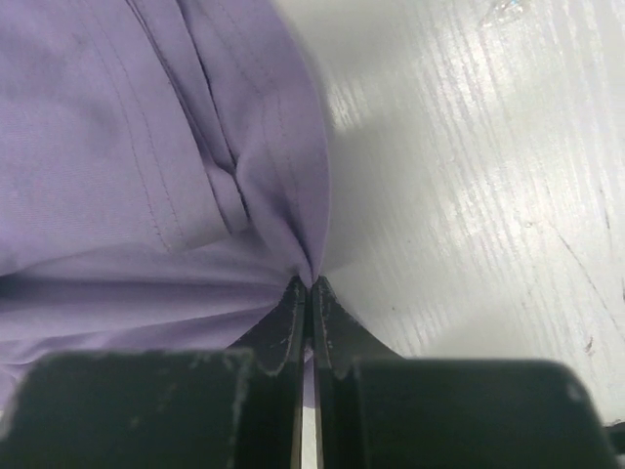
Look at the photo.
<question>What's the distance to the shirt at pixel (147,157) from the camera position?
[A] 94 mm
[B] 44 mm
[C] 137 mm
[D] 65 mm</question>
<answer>C</answer>
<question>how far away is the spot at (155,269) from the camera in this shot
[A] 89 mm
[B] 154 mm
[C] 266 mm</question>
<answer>B</answer>
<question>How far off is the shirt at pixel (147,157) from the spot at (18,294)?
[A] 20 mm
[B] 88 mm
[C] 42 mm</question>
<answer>B</answer>
